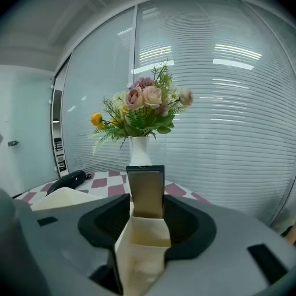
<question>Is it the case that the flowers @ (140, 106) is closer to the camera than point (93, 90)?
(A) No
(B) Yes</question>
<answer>B</answer>
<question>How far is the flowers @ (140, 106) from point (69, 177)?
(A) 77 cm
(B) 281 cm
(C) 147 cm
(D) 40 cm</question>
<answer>D</answer>
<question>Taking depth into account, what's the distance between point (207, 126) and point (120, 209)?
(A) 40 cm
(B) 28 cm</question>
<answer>A</answer>
